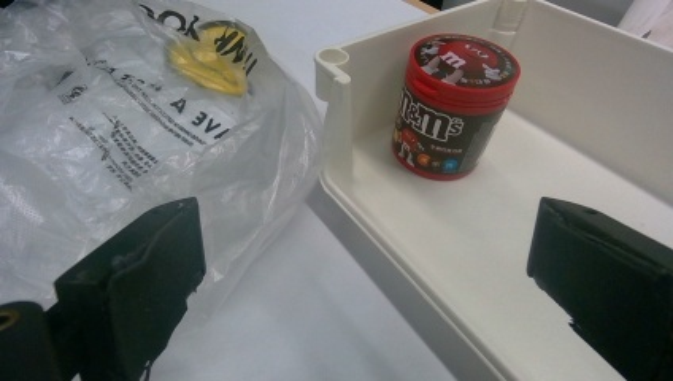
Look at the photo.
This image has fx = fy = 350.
(1) 10 cm: is the red candy tin wider than that?
Solution: No.
(2) Order the red candy tin and the white tray by distance to the camera: which is closest?
Solution: The red candy tin.
(3) How long is the red candy tin physically?
Solution: 9 cm.
